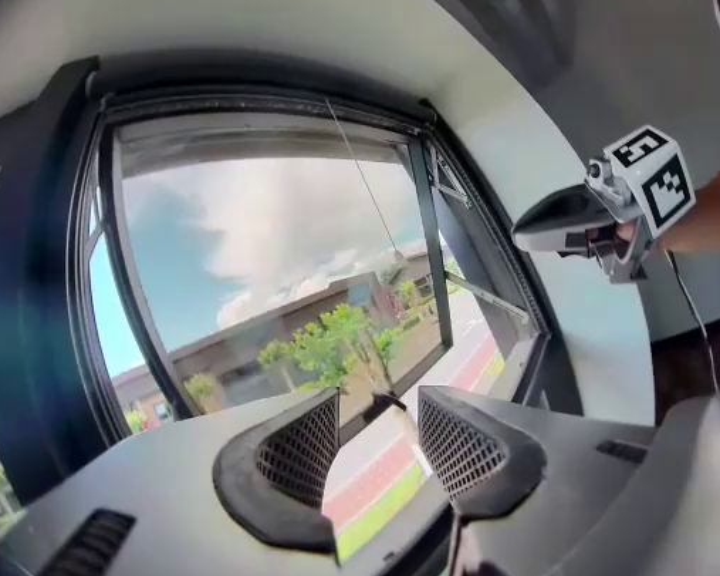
the depth at the spot at pixel column 536, row 347?

46.0 cm.

Distance, the spot at pixel column 536, row 347 to the spot at pixel column 347, row 201?

63.4 cm.

Roughly how far is the spot at pixel column 362, row 238 from the spot at pixel column 342, row 427 in the actual scene?

49.4 cm.

I need to know which of the spot at pixel column 342, row 427 and the spot at pixel column 288, row 104 is farther from the camera.

The spot at pixel column 342, row 427.

Can you estimate how far the spot at pixel column 565, row 398 is from the spot at pixel column 446, row 167?

88.7 cm.

Estimate the distance from the camera to the spot at pixel column 565, row 398.

49.9 cm.

How far is the spot at pixel column 446, row 167 from where the picture was taken?

57.9 cm.

